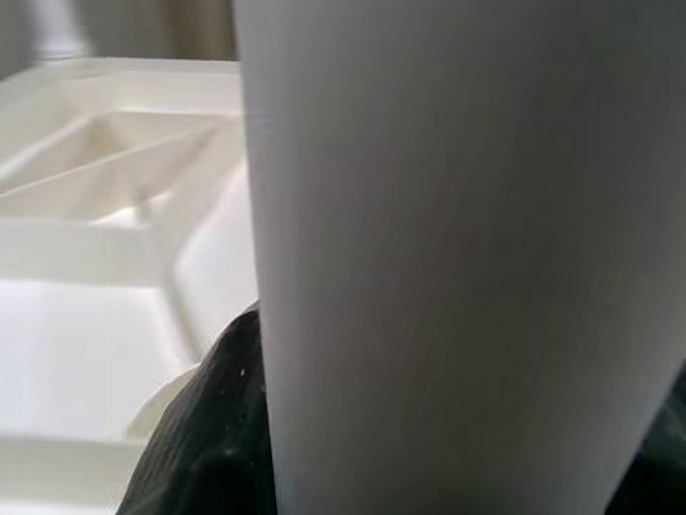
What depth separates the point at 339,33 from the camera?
0.047 metres

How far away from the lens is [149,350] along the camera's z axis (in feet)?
0.678

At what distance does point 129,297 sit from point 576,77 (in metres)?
0.225

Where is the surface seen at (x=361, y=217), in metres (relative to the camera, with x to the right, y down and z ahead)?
(0.002, -0.004, 0.053)

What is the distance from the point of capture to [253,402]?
0.061 meters

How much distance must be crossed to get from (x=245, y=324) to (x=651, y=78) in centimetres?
5.5

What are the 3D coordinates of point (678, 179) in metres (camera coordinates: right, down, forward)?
(0.032, -0.007, 0.049)

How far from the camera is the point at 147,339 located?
0.212 metres

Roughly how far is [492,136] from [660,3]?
1.7 cm

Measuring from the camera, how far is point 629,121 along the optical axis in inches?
1.78

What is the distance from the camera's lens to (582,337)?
56 mm

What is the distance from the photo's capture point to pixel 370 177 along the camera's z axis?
0.051 m

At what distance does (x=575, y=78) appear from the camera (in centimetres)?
4.3

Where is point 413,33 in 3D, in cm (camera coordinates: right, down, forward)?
(0.6, -1.9, 4.5)

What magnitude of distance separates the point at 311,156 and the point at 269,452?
33 millimetres

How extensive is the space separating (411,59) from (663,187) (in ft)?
0.089

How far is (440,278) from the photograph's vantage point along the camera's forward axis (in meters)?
0.053

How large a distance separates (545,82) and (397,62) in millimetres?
13
